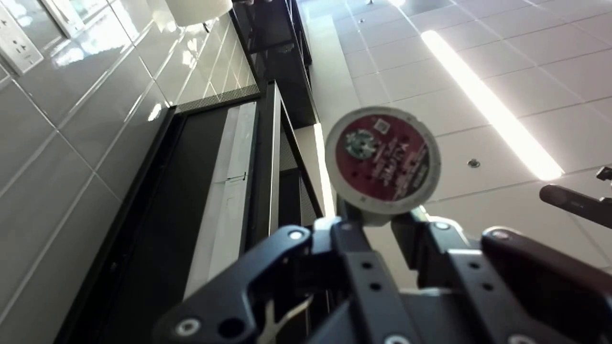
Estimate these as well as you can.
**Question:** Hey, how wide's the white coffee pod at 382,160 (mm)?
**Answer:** about 45 mm

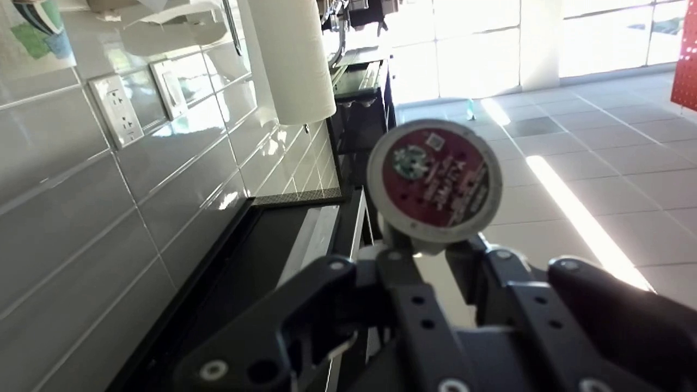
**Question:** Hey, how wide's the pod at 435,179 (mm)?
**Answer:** about 45 mm

